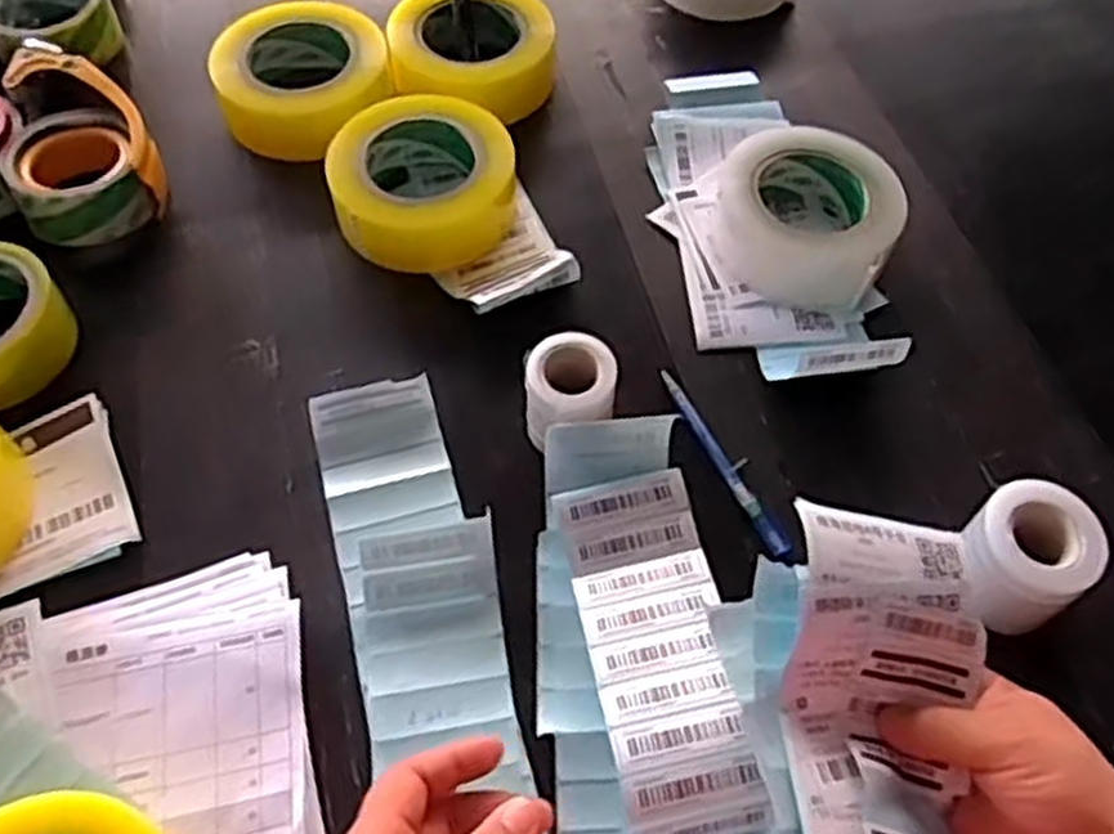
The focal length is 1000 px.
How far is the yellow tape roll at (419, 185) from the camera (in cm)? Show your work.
Opposite edges: (326, 182), (516, 182)
Physical size across the view ≈ 13.1 cm
Size in the image = 516 − 326 = 190 px
Depth = focal length × physical size ÷ size in the image = 1000 × 13.1 ÷ 190 = 68.9 cm
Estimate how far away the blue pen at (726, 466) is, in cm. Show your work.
Opposite edges: (660, 371), (790, 564)
Physical size across the view ≈ 13.7 cm
Size in the image = √((790 − 660)² + (564 − 371)²) = 233 px
Depth = focal length × physical size ÷ size in the image = 1000 × 13.7 ÷ 233 = 58.8 cm
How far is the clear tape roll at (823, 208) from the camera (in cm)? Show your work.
Opposite edges: (713, 217), (908, 217)
Physical size across the view ≈ 13.0 cm
Size in the image = 908 − 713 = 195 px
Depth = focal length × physical size ÷ size in the image = 1000 × 13.0 ÷ 195 = 66.7 cm
